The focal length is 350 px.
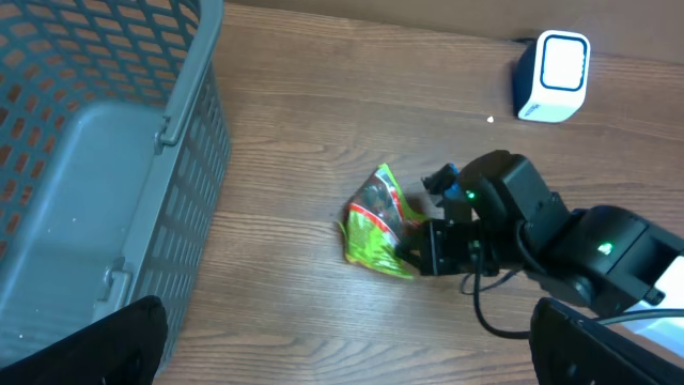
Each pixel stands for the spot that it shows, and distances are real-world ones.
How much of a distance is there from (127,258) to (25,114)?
1.191 ft

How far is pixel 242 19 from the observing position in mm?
609

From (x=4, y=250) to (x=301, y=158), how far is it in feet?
1.346

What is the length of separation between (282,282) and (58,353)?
0.440 meters

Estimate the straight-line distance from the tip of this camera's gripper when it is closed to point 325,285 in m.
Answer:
0.412

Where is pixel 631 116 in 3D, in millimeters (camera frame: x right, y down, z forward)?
(519, -140, 622)

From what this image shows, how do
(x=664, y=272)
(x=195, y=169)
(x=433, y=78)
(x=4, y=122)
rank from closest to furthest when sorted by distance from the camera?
(x=664, y=272) < (x=195, y=169) < (x=4, y=122) < (x=433, y=78)

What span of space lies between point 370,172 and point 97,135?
0.421 metres

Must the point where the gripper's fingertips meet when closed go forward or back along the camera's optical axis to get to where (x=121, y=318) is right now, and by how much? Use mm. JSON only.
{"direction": "back", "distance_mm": 18}

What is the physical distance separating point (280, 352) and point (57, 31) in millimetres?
477

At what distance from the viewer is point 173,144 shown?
0.248 meters

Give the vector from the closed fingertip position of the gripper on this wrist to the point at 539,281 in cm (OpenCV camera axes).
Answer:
(17.6, 4.6, 21.5)

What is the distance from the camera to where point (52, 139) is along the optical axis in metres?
0.489

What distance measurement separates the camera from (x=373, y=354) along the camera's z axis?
47.5cm

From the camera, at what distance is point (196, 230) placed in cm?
40.5

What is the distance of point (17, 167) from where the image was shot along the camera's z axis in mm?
444

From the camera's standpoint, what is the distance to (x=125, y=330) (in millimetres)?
77

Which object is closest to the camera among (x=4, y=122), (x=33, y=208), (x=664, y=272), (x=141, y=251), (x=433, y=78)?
(x=141, y=251)

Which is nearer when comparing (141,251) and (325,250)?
(141,251)

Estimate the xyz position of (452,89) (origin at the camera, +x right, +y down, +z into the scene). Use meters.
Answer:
(0.189, -0.182, 0.605)

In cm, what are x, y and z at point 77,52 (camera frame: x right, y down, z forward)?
(-33.1, -17.4, 42.5)

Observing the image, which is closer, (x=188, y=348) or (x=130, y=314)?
(x=130, y=314)

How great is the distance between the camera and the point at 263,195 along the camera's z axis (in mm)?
524

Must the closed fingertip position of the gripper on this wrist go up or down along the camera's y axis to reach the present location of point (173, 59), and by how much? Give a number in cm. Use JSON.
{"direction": "up", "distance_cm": 18.8}

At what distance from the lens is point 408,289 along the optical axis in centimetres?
50.3

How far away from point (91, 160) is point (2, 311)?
0.729 ft
